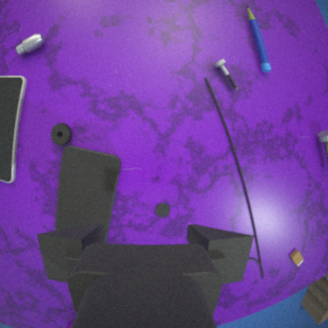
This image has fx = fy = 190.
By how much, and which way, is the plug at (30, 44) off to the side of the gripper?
Left: 143 mm.
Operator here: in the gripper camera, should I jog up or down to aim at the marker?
Up.
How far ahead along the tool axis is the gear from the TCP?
58 mm.
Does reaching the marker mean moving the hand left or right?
Right.
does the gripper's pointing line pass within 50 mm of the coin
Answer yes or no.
Yes.
